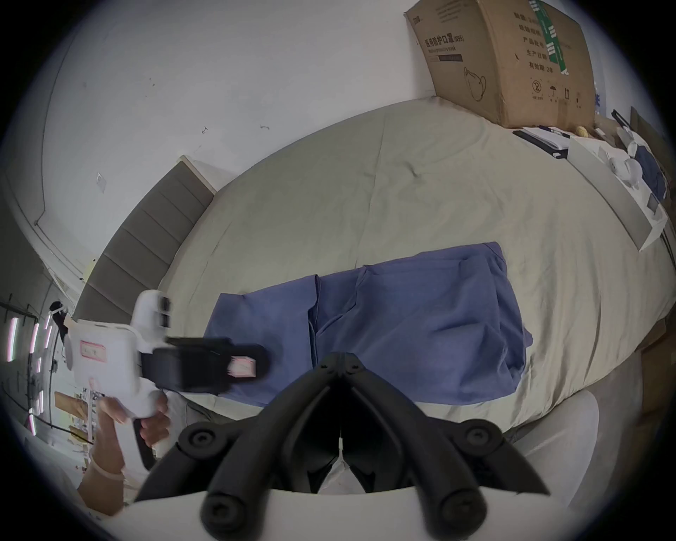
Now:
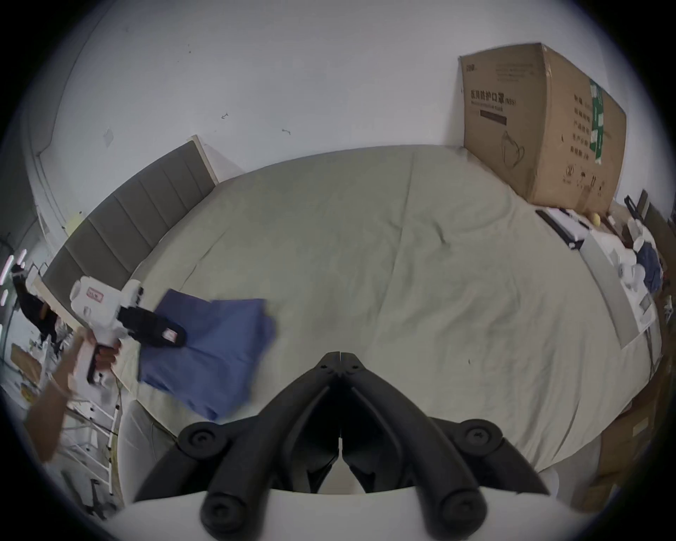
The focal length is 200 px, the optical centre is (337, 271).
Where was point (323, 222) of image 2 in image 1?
[307, 191]
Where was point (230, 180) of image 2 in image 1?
[226, 186]
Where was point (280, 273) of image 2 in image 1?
[275, 241]
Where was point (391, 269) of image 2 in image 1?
[368, 209]
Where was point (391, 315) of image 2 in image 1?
[370, 244]
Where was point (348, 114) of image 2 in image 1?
[316, 95]
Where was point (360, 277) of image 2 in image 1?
[340, 223]
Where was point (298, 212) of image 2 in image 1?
[286, 191]
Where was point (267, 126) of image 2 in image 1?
[245, 128]
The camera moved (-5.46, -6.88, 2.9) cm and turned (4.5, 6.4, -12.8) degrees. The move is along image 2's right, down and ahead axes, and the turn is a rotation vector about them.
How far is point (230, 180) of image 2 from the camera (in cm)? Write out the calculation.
Match in image 1: (226, 186)
Lens distortion: too large to triangulate
Estimated depth ≈ 102.9 cm
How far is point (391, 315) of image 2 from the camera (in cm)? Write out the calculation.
Match in image 1: (370, 244)
Lens distortion: small
Without the rotation = (370, 244) rotated by (-4.5, -6.4, 12.8) degrees = (351, 265)
Shift in y = 265 - 315 = -50 px
Pixels from centre = 265 - 271 = -6 px
Depth = (focal length * move down - pixels from centre * move ahead) / shift = (200 * (-6.88) - (-6) * 2.9) / (-50) = (-1376 - (-17.4)) / (-50) = -1358.6 / (-50) = 27.2 cm
